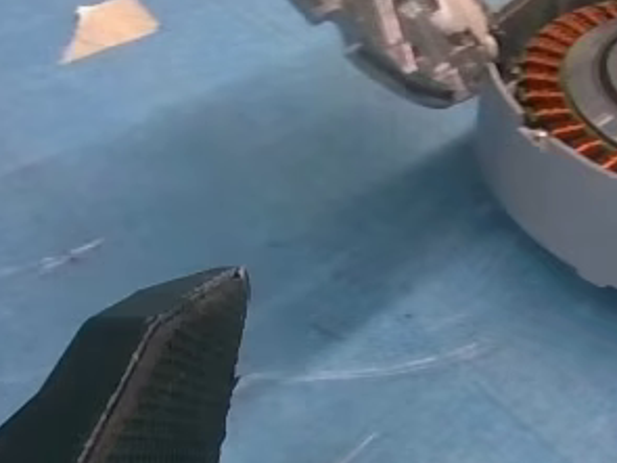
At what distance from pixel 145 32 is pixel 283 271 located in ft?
0.348

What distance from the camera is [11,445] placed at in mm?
71

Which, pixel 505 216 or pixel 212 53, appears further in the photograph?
pixel 212 53

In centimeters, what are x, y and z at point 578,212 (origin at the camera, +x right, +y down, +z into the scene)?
(4.8, -0.3, 14.0)

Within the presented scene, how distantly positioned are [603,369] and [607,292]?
0.062 feet

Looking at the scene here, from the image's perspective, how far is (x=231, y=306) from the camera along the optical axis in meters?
0.100

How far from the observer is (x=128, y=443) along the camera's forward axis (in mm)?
73

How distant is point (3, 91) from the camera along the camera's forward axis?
0.224m

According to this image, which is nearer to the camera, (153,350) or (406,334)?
(153,350)

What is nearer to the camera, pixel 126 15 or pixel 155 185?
pixel 155 185

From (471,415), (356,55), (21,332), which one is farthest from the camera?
(21,332)

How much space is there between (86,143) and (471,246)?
3.76 inches

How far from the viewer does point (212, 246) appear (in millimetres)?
174

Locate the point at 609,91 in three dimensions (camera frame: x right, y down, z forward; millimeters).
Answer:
(60, -28, 156)

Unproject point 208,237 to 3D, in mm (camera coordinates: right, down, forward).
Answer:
(-20, 1, 176)

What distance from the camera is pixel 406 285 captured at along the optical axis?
16.0cm

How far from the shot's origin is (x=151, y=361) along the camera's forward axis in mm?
79

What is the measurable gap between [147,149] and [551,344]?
0.105 metres

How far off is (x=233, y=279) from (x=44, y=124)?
0.417 ft

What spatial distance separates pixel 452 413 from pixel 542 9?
95mm

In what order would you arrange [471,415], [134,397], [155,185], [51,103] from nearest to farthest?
1. [134,397]
2. [471,415]
3. [155,185]
4. [51,103]

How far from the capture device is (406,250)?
0.168 m

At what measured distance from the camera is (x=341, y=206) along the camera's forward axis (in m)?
0.179
